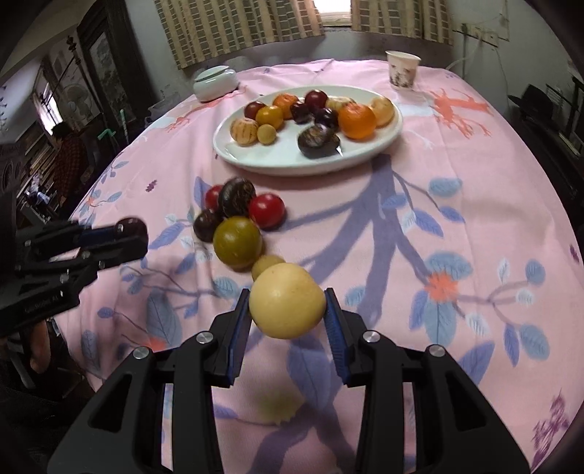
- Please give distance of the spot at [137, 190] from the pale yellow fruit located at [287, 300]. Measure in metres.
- ~0.350 m
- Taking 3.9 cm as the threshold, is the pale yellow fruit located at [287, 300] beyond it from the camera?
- yes
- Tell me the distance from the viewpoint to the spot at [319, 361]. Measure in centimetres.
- ~12.8 cm
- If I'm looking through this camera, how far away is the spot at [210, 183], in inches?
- ~10.2 in
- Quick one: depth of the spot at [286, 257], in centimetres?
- ~18.0 cm
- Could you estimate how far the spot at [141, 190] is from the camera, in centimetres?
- ~30.5 cm
